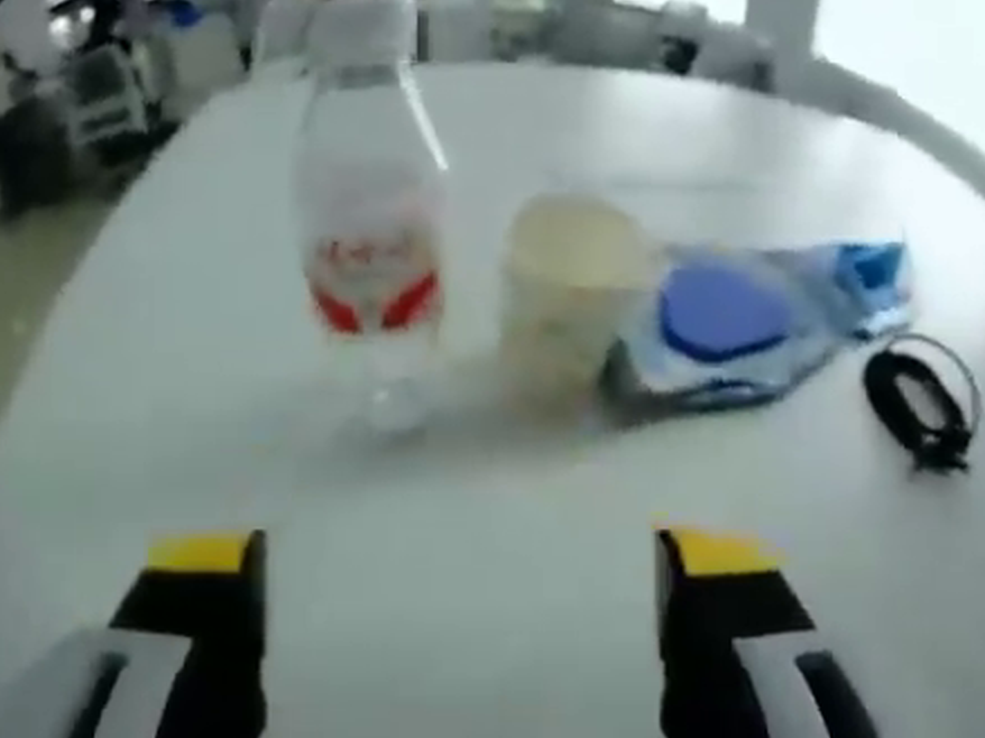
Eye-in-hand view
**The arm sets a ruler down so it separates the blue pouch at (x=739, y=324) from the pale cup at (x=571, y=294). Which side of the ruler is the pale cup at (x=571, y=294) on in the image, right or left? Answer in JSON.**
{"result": "left"}

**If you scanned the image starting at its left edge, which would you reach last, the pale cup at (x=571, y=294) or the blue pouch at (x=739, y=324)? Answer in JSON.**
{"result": "the blue pouch"}

